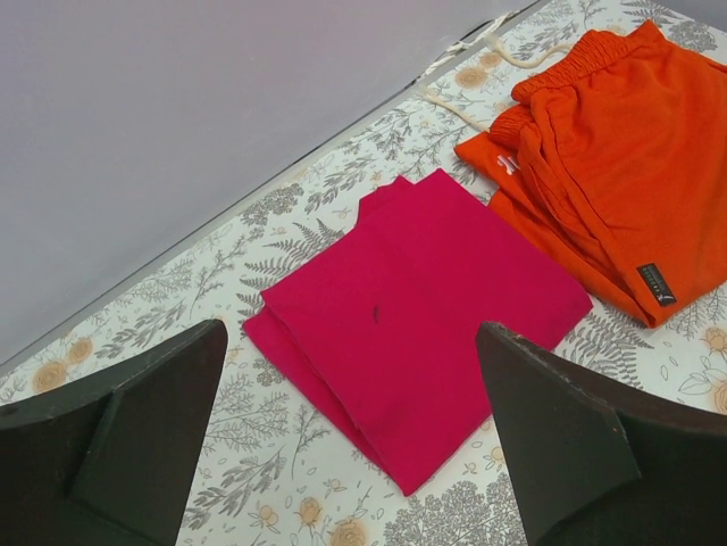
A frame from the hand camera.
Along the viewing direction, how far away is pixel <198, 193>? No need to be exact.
~53 centimeters.
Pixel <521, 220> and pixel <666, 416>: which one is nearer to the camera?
Pixel <666, 416>.
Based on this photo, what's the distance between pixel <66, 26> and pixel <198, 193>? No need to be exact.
~21 centimeters.
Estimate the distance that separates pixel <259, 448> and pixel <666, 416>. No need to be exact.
~38 centimeters.
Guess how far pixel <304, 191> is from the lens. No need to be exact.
~53 centimeters.
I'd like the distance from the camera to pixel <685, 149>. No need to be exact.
~42 centimeters.
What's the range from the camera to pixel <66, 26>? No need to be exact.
~34 centimeters.
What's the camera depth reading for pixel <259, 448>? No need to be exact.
~40 centimeters.
